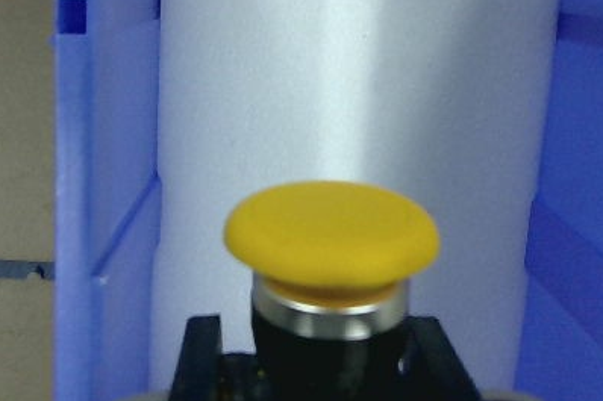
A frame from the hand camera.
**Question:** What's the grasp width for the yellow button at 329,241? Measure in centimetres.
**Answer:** 4.3 cm

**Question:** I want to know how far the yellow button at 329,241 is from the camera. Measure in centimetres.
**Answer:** 13.5 cm

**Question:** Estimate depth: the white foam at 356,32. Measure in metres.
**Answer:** 0.309 m

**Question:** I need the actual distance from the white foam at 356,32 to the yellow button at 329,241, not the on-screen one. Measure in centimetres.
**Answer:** 18.6 cm

